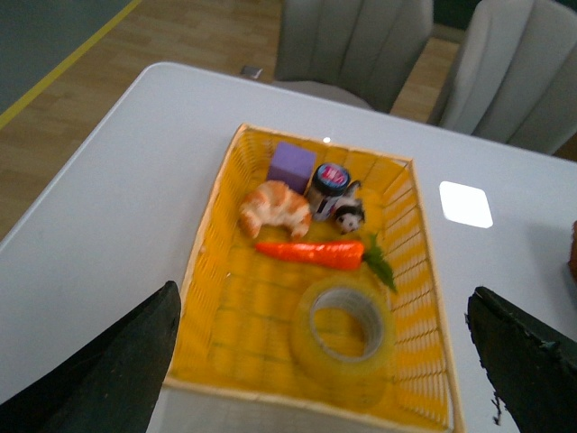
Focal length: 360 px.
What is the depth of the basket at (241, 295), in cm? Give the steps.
Real span ≈ 28.6 cm
Edge pixels: (191, 251), (441, 301)
Apparent span = √((441 - 191)² + (301 - 251)²) = 255 px
Depth = focal length · real span / apparent span = 360 · 28.6 / 255 = 40.4 cm
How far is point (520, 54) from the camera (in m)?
1.02
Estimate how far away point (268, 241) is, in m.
0.48
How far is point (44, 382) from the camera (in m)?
0.06
